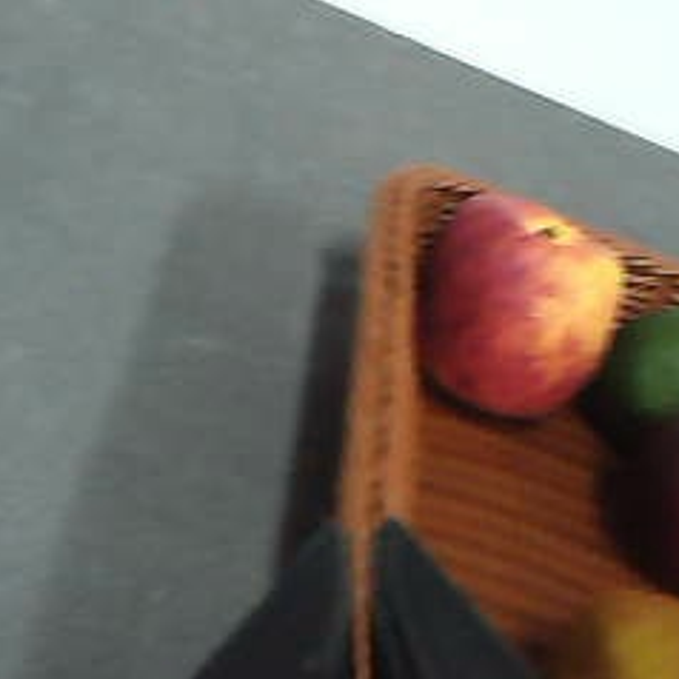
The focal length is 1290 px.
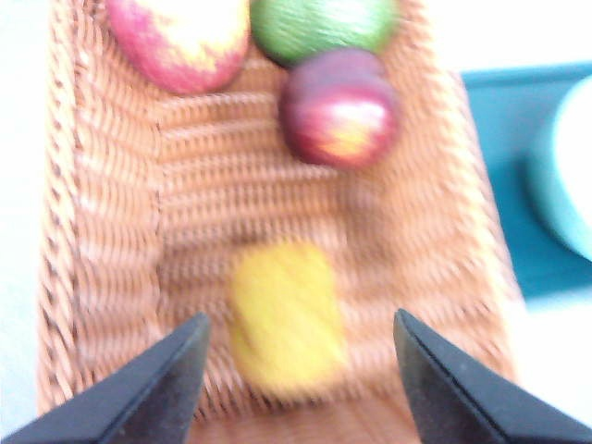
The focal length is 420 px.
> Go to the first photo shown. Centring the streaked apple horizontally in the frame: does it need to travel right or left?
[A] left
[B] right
[A] left
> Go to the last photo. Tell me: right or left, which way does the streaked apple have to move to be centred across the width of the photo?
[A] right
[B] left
[A] right
